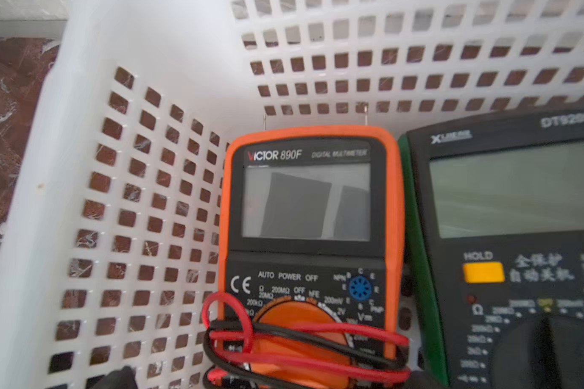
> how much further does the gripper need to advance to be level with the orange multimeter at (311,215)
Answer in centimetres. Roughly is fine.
5 cm.
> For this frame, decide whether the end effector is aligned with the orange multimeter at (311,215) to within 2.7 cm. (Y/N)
N.
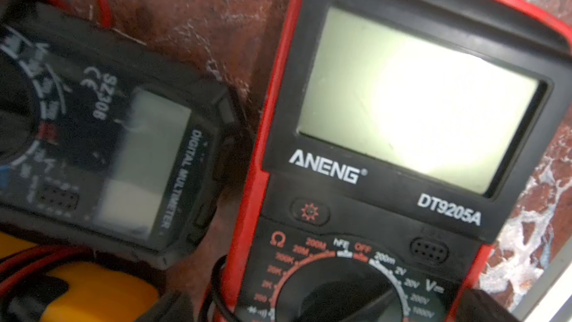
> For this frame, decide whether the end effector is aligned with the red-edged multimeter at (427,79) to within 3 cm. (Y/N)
N.
